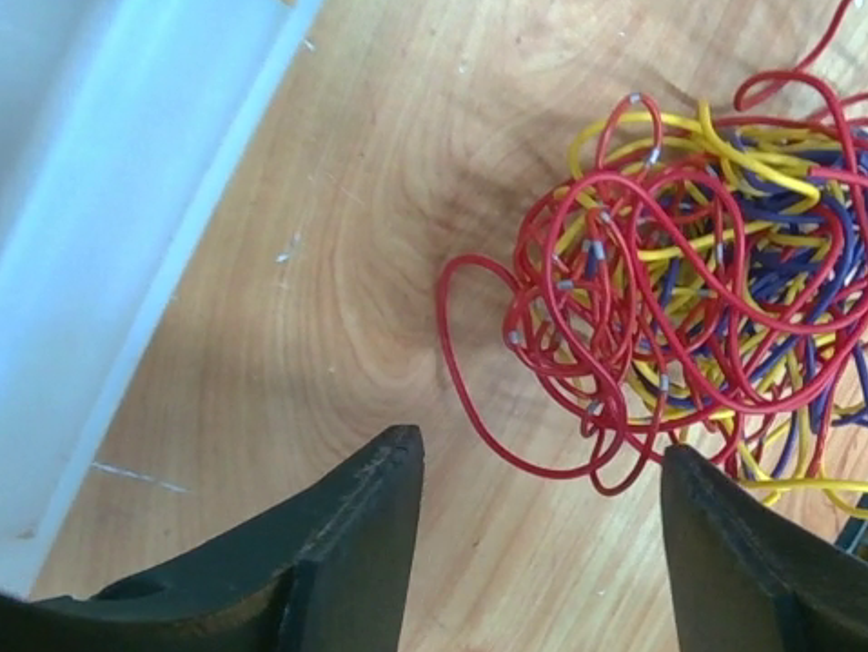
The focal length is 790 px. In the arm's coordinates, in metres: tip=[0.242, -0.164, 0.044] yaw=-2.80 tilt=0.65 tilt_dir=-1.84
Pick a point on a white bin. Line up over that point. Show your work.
White bin: at (24, 60)
Spot straight below the gripper: (478, 381)
Error right in the image ≈ -0.077 m
Error up in the image ≈ 0.069 m
Image right, in the arm's axes = (cos(yaw), sin(yaw)) = (cos(-2.80), sin(-2.80)) = (-0.942, -0.335)
Image up, in the arm's axes = (-sin(yaw), cos(yaw)) = (0.335, -0.942)
Move = error right · image right + error up · image up = -0.077 · (-0.942, -0.335) + 0.069 · (0.335, -0.942) = (0.096, -0.039) m
New position = tip + move = (0.242, -0.164) + (0.096, -0.039) = (0.338, -0.203) m
Distance to move = √(0.096² + (-0.039)²) = 0.104 m
Lined up before the move (within 0.02 m)? 0.104 ≥ 0.02, so no
